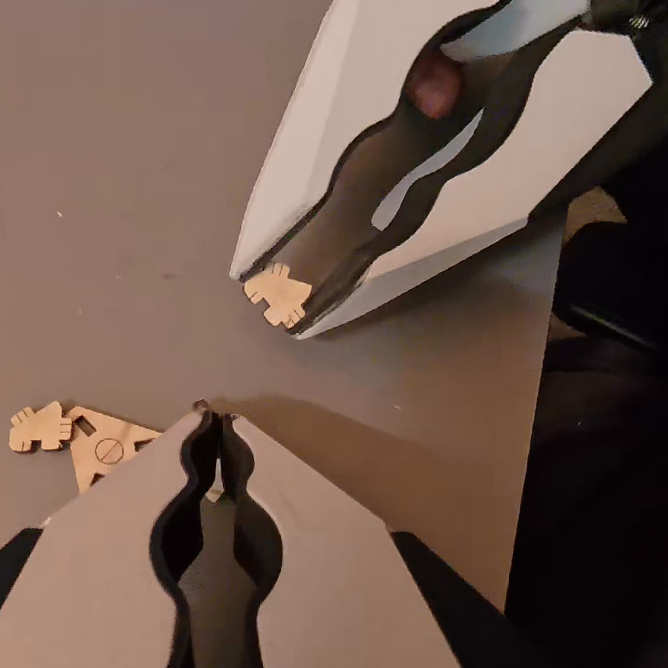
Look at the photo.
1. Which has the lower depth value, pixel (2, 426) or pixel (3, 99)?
Pixel (2, 426).
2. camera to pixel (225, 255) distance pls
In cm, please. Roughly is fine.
20 cm.
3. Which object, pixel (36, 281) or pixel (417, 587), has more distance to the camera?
Pixel (36, 281).
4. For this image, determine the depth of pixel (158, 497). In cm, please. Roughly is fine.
9 cm.
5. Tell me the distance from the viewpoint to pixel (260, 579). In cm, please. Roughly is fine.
10 cm.
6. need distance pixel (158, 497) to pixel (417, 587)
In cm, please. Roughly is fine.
4 cm.
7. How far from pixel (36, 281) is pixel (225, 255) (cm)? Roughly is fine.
6 cm.
